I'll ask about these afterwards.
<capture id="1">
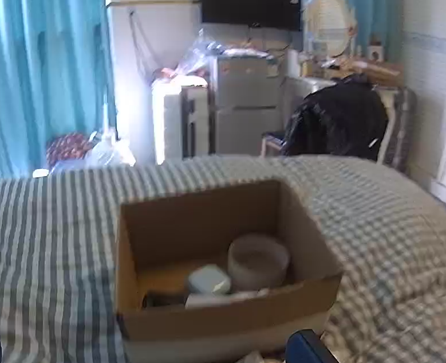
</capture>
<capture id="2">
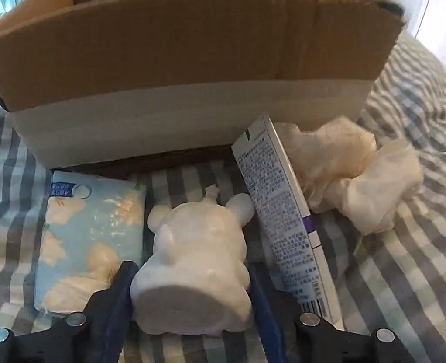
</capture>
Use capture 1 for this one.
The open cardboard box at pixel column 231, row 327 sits 1.0 feet from the camera.
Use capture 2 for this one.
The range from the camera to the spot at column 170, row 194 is 0.5 feet.
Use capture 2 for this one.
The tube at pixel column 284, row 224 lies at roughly 0.4 feet from the camera.
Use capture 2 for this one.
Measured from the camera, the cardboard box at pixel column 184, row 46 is 0.3 feet away.
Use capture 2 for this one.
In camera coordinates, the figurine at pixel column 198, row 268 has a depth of 0.3 feet.
